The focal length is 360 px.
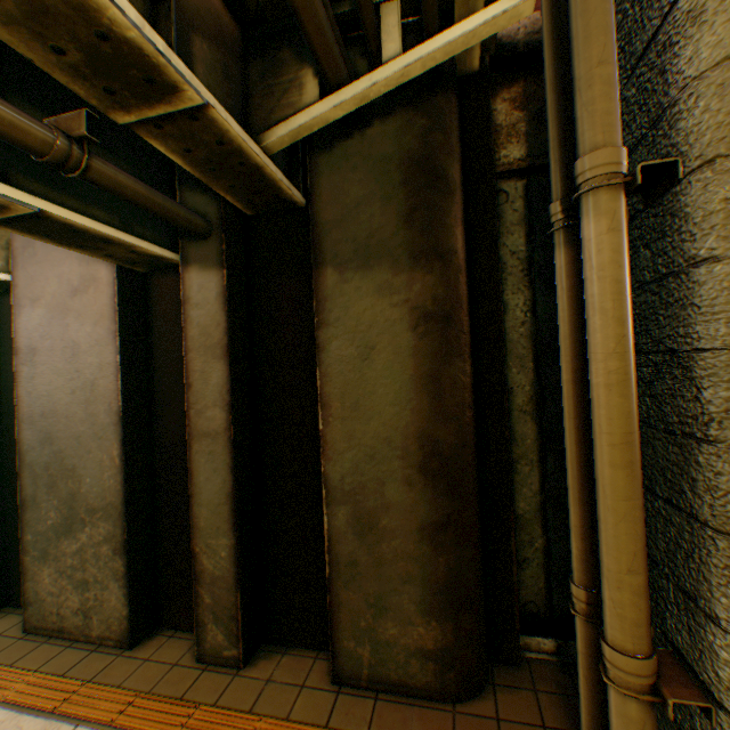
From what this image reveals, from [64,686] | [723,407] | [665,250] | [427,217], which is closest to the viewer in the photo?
[723,407]

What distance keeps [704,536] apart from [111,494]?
4.94m

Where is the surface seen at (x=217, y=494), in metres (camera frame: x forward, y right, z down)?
(3.65, -1.48, 1.30)

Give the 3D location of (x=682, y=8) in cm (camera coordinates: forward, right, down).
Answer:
(164, 143, -160)

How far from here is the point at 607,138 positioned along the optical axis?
1833mm

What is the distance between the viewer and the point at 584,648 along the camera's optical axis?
2.36 metres

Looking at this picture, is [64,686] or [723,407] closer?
[723,407]

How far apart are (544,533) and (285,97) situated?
4680mm

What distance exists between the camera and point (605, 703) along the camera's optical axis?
2303 mm

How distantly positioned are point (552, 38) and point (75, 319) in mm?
5076

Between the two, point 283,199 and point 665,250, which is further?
point 283,199

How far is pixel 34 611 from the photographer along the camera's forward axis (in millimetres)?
4242

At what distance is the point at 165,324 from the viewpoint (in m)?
4.24

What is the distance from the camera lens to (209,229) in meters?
3.61

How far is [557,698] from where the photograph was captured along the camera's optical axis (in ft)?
10.2

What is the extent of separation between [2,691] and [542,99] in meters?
7.79

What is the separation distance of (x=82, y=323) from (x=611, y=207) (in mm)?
4954

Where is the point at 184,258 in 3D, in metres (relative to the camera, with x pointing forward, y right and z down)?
(3.75, -1.86, -1.10)

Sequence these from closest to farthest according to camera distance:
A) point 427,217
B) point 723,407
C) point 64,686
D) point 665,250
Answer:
point 723,407 < point 665,250 < point 427,217 < point 64,686

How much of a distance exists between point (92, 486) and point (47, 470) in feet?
2.21

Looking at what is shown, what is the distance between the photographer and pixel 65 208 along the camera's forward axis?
9.64 feet

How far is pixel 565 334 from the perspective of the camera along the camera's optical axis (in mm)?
2395

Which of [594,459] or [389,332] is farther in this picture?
[389,332]
